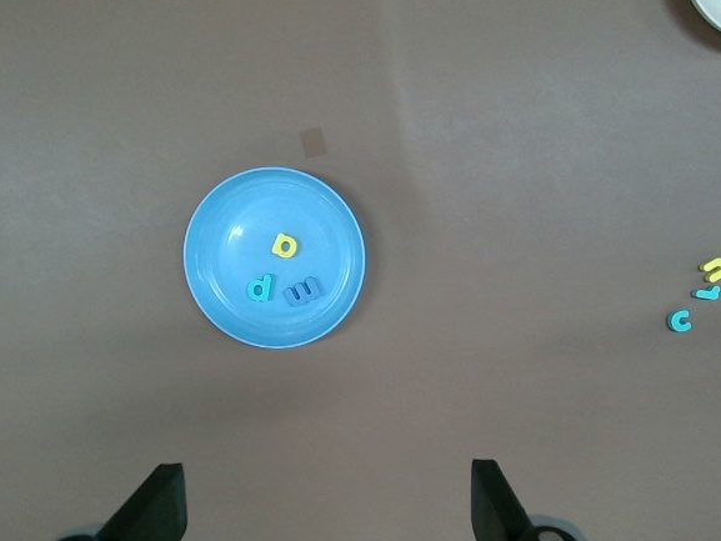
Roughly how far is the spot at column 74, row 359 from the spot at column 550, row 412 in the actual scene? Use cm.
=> About 56.9 cm.
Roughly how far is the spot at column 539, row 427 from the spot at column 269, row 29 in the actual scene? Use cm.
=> About 54.5 cm.
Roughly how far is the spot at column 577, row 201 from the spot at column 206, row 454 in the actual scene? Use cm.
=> About 52.5 cm.
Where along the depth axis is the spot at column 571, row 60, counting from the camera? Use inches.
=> About 20.6 in.
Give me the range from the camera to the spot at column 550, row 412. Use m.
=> About 0.567 m.
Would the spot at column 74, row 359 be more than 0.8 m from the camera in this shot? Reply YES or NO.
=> NO.
